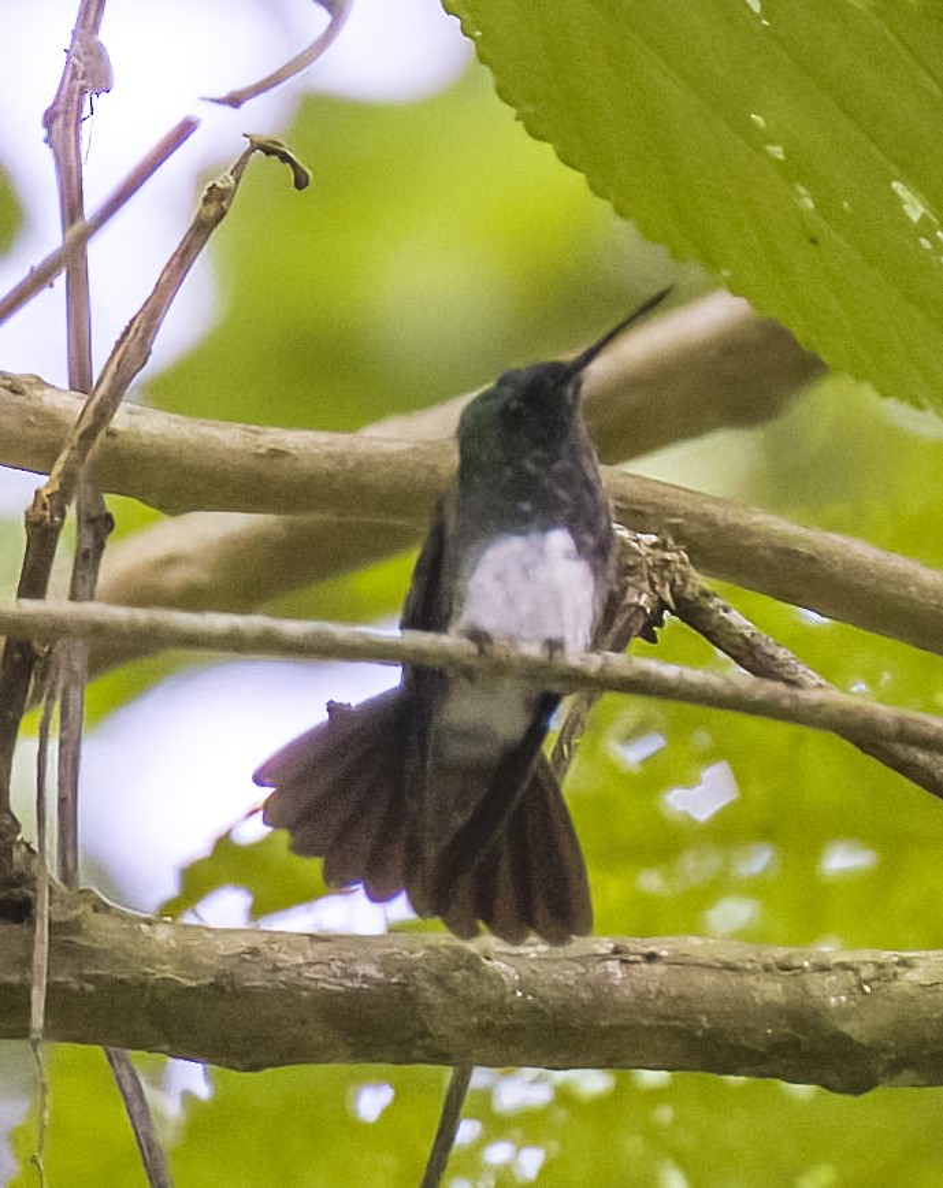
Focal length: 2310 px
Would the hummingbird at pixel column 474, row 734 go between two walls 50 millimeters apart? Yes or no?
Yes.
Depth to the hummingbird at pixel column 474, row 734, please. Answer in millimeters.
Around 313 millimeters.
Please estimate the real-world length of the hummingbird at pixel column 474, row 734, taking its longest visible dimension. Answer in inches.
Around 3.5 inches.
